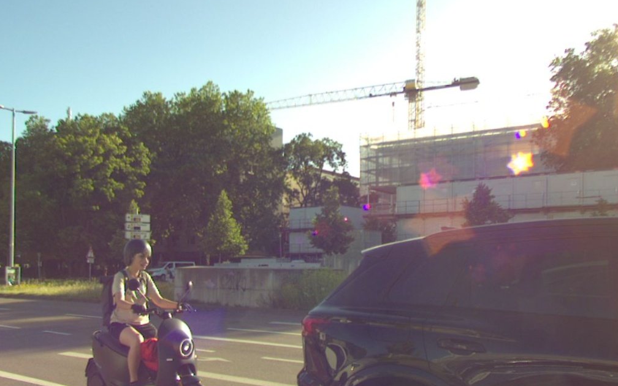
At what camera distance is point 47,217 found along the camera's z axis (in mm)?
57264

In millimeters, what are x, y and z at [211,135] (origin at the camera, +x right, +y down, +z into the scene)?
(-12853, -7284, 79804)

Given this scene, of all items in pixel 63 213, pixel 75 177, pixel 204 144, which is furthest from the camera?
pixel 204 144

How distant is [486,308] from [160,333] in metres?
3.44

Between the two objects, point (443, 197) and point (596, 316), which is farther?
point (443, 197)

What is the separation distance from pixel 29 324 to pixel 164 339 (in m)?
9.96

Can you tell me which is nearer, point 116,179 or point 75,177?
point 75,177

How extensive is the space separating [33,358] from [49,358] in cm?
24

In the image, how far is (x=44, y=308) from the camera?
1894 cm

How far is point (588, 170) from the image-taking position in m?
56.4

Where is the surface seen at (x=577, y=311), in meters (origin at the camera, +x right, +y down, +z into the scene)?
(1.25, 0.55, 2.97)

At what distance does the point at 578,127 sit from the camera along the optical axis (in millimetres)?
58773

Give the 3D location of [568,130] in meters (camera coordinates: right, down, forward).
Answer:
(24.89, -5.67, 62.99)

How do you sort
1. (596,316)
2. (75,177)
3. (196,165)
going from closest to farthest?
(596,316)
(75,177)
(196,165)

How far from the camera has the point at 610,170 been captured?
46.6 m

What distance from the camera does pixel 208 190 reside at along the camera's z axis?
2913 inches

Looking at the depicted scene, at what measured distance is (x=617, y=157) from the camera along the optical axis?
52046 mm

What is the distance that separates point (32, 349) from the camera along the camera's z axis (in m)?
9.89

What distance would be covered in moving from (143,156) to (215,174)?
939cm

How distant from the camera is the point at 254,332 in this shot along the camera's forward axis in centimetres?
1210

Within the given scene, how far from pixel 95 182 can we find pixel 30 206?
7.97 m

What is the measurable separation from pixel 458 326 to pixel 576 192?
48.2 metres

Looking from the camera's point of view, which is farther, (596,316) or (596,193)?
(596,193)
